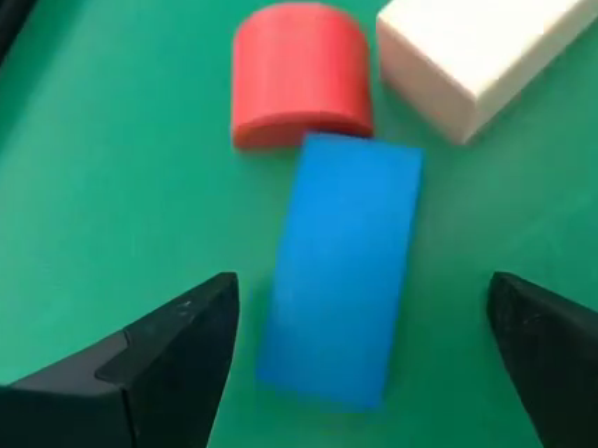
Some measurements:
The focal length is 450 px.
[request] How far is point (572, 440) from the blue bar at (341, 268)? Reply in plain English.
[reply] The distance from point (572, 440) to the blue bar at (341, 268) is 51 mm.
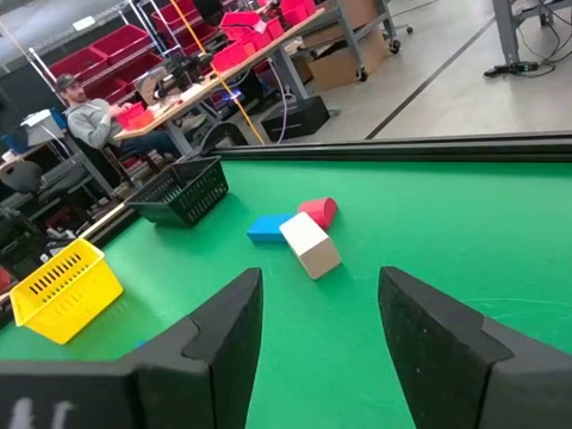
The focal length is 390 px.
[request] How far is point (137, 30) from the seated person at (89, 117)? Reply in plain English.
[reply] The distance from point (137, 30) to the seated person at (89, 117) is 1340 mm.
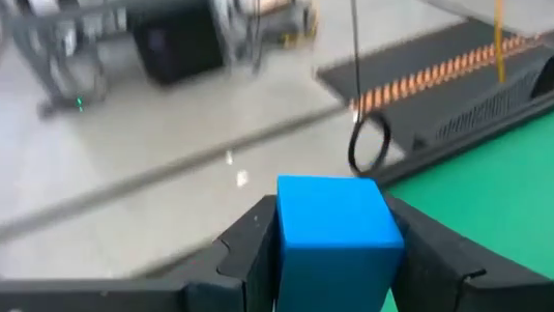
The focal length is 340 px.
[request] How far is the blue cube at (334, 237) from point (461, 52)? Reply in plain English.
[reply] The distance from the blue cube at (334, 237) to point (461, 52) is 2492 mm.
